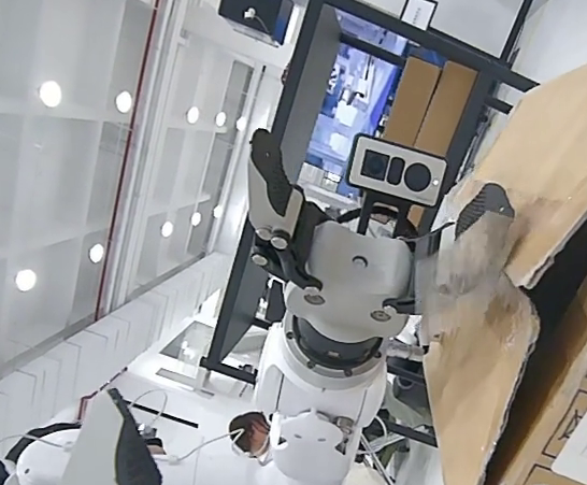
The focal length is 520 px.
> distance camera the spot at (457, 70)
Round it.
1.0 metres.
> How far is the spot at (0, 173) from me, looking through this camera? Round it.
4.9 metres.
> How far back from the lens is the spot at (6, 399)? Round it.
4.7 metres.
> how much farther is the spot at (160, 34) compared to the spot at (306, 309)
Round it.
5.4 metres.
> Quick check: how far is the spot at (138, 59) from the spot at (0, 173)? Round it.
1.8 metres.
> does the camera sit more than 3 metres from the spot at (138, 59)
Yes.
> Tell me how far into the scene the spot at (106, 48) sits, measured from the camera. Round it.
5.6 metres.
> What's the straight distance from the spot at (306, 309) over to the spot at (457, 70)? Round it.
0.8 metres.
